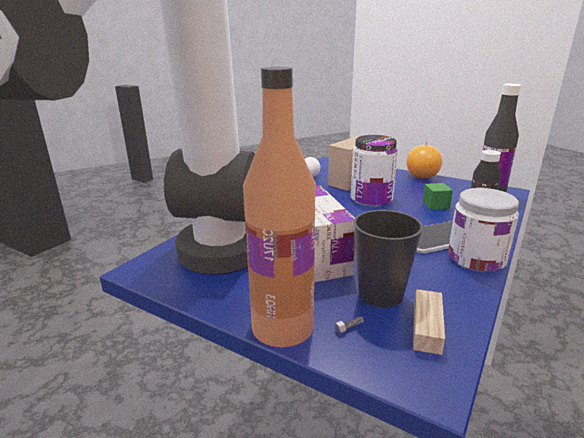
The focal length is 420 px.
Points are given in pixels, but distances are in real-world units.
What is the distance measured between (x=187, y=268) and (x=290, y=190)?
29.4 cm

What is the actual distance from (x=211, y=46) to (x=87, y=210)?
7.747 ft

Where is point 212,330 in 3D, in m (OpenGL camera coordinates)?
(-0.099, -0.139, -0.522)

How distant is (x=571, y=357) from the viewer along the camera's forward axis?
140.6 centimetres

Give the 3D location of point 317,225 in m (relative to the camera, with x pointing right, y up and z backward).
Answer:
(0.034, -0.008, -0.568)

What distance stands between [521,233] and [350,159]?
608 millimetres

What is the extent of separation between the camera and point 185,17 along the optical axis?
489 mm

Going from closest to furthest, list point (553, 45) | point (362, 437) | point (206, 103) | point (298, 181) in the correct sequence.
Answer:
point (298, 181) → point (206, 103) → point (553, 45) → point (362, 437)

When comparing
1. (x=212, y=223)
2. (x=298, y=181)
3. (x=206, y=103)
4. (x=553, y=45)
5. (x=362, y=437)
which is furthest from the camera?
(x=362, y=437)

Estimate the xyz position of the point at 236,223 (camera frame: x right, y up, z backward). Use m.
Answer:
(-0.085, -0.007, -0.634)

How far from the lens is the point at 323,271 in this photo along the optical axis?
1.968 ft

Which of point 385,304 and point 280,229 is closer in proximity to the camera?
point 280,229

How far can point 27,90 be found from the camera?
0.347 metres

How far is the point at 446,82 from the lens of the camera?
113.1cm

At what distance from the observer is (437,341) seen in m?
0.464

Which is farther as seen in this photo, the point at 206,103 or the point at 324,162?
the point at 324,162

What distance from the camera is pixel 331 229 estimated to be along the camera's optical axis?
575 millimetres

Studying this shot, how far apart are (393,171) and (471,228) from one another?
0.846 feet

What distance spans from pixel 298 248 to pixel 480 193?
0.344 metres

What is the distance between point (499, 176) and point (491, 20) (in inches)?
20.16

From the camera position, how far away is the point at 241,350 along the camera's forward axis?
50.6cm

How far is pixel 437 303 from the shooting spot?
20.41 inches
